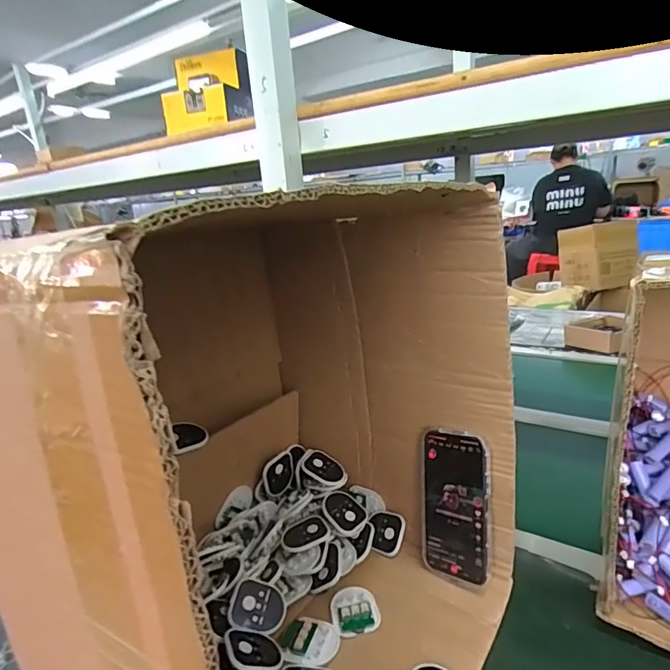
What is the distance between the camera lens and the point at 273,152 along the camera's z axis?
1.936ft

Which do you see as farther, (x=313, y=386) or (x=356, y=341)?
(x=313, y=386)

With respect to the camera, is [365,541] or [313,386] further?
[313,386]

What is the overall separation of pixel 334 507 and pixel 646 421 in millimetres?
397

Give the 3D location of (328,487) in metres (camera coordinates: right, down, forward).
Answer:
(-0.009, 0.201, 0.608)

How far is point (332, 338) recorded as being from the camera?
0.60m

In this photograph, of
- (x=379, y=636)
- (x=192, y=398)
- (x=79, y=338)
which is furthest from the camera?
(x=192, y=398)

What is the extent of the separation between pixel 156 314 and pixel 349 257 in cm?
22.4

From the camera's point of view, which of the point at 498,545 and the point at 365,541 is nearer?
the point at 498,545

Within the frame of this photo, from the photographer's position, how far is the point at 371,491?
24.45 inches

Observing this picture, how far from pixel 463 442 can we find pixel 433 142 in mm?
837

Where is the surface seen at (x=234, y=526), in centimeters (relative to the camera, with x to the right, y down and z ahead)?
(-11.8, 22.5, 54.4)

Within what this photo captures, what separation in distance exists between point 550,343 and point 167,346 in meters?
1.06

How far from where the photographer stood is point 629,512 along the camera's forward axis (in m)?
0.50

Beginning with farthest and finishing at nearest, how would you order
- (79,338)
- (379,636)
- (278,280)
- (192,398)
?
(278,280)
(192,398)
(379,636)
(79,338)

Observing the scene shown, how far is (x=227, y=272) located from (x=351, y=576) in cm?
39.0

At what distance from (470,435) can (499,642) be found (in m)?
0.20

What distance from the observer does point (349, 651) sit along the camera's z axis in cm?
45.5

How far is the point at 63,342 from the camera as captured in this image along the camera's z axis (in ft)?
0.55

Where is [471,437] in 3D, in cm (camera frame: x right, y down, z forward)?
(14.8, 11.1, 50.1)

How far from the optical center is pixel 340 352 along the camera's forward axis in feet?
1.98

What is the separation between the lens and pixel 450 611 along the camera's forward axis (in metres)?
0.49

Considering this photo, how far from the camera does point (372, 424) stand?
60.6 centimetres
